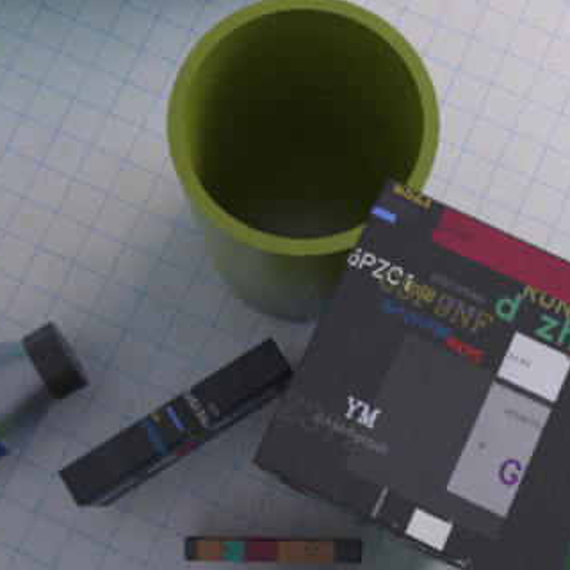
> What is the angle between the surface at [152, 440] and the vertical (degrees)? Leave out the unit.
90
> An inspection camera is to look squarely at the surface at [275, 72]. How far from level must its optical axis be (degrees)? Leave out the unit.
0
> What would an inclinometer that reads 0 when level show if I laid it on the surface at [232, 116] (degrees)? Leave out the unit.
90
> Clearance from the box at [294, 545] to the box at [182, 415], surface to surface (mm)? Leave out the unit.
28
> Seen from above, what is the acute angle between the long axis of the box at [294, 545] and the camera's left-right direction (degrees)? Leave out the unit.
1
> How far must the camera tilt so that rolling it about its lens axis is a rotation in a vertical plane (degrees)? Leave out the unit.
80
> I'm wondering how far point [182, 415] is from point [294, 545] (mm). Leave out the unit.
75
